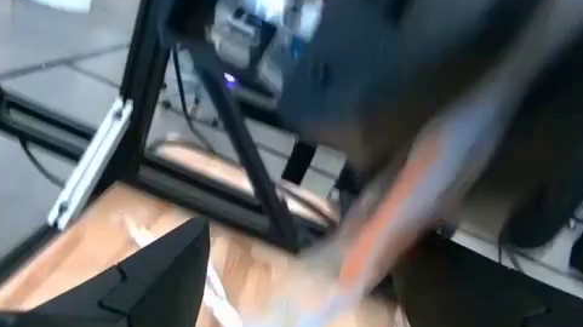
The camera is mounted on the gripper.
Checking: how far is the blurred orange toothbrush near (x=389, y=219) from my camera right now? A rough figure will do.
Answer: 8 cm
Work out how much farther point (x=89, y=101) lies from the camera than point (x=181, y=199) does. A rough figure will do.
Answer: 200 cm
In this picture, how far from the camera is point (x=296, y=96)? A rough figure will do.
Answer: 10 cm
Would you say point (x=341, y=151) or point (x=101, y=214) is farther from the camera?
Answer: point (x=101, y=214)
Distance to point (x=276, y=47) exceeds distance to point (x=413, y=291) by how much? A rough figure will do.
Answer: 3 cm
